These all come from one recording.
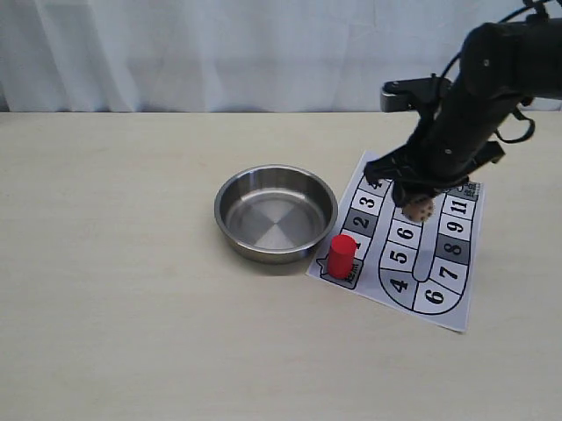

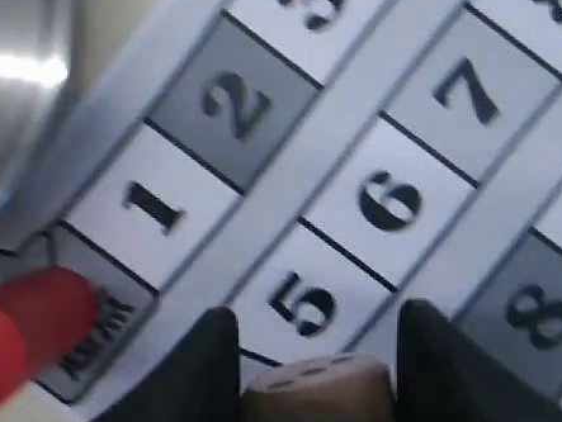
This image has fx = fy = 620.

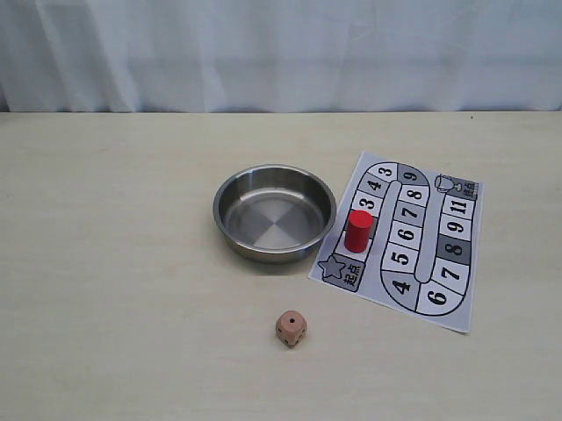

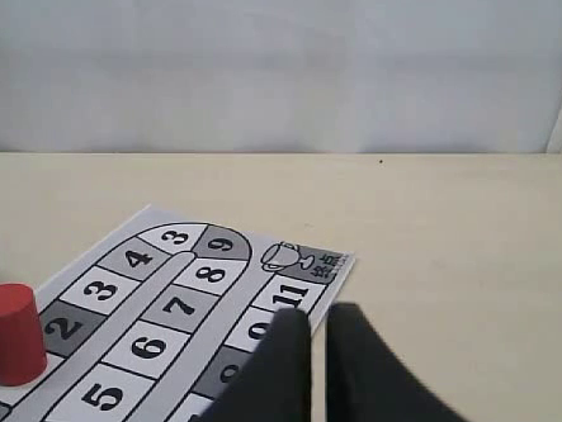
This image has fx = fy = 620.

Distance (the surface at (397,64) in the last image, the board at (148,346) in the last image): 39.9 centimetres
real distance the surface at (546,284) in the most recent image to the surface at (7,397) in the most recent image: 39.6 centimetres
